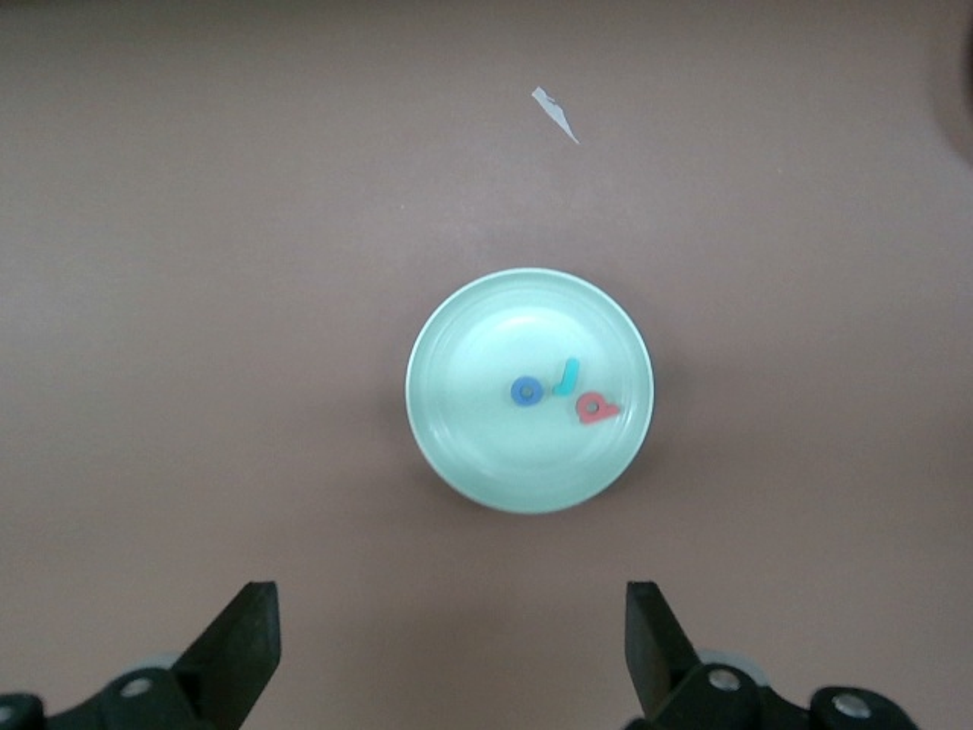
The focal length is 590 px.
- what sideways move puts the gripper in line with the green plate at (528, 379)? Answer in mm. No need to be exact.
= right: 40
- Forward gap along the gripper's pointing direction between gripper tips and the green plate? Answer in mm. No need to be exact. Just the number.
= 325
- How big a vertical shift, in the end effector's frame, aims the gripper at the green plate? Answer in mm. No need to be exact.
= up: 27
